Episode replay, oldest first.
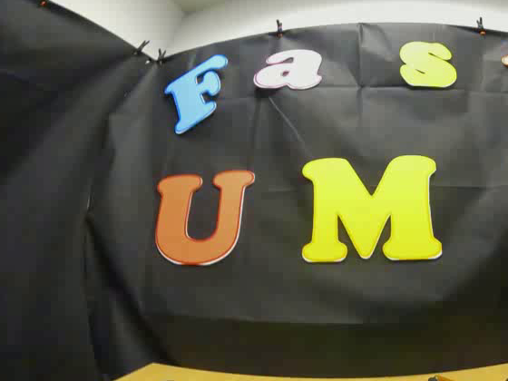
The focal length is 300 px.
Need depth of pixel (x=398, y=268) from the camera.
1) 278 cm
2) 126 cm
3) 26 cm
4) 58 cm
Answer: 4) 58 cm
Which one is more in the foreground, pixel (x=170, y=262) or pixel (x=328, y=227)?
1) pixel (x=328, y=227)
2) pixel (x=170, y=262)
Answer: 1) pixel (x=328, y=227)
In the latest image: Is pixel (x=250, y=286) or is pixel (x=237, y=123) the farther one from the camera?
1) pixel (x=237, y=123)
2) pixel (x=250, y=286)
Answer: 1) pixel (x=237, y=123)
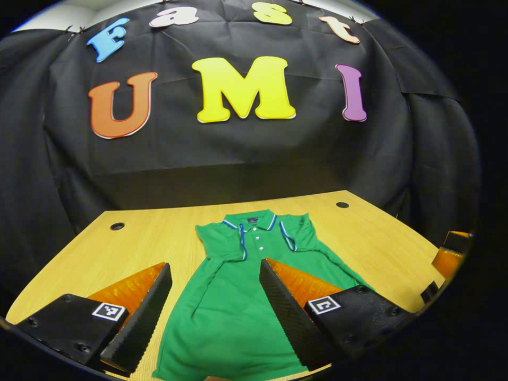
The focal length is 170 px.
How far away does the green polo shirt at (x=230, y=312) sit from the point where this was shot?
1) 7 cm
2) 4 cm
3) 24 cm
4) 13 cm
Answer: 3) 24 cm
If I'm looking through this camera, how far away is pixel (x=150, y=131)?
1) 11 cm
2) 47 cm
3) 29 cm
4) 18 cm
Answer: 2) 47 cm
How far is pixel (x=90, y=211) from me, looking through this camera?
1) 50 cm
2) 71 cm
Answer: 1) 50 cm
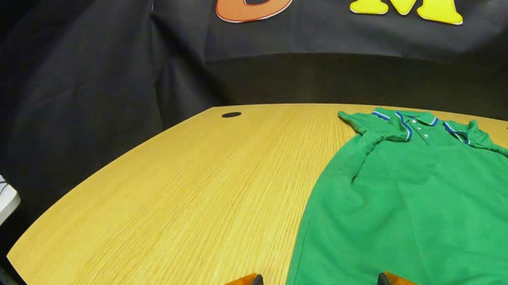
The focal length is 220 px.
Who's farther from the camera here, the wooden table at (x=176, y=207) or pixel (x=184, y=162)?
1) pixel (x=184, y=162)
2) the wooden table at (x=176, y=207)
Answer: 1) pixel (x=184, y=162)
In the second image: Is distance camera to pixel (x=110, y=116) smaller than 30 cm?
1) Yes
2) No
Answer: 2) No
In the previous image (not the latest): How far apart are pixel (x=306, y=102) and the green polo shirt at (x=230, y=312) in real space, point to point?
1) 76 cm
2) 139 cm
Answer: 1) 76 cm
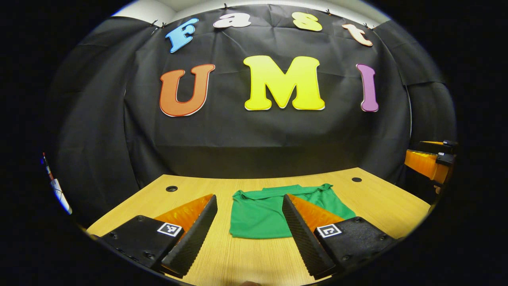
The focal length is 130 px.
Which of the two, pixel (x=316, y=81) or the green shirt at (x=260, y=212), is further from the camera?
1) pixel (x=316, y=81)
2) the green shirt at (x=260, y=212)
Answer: 1) pixel (x=316, y=81)
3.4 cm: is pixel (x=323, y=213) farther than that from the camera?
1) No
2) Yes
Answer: 2) Yes
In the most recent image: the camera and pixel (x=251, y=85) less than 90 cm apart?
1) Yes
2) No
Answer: 1) Yes
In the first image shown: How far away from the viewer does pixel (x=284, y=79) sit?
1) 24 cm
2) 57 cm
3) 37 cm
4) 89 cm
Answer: 4) 89 cm
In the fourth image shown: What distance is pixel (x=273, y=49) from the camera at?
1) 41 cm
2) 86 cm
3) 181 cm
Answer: 1) 41 cm
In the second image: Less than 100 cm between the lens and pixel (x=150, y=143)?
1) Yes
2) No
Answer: 1) Yes
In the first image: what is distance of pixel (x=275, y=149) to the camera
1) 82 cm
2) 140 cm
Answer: 1) 82 cm
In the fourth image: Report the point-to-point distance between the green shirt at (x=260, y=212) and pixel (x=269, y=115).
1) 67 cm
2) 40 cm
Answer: 2) 40 cm
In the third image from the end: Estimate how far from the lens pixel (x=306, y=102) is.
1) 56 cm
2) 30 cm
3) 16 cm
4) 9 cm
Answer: 1) 56 cm
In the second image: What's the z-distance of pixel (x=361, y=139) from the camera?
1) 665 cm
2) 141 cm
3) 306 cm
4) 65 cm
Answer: 4) 65 cm
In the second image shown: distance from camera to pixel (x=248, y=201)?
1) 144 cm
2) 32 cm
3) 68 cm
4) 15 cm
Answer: 3) 68 cm
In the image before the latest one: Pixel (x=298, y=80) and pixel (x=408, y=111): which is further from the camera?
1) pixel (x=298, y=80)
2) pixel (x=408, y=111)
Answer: 1) pixel (x=298, y=80)
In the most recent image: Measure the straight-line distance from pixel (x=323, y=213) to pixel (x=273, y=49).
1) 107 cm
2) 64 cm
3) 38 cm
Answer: 2) 64 cm
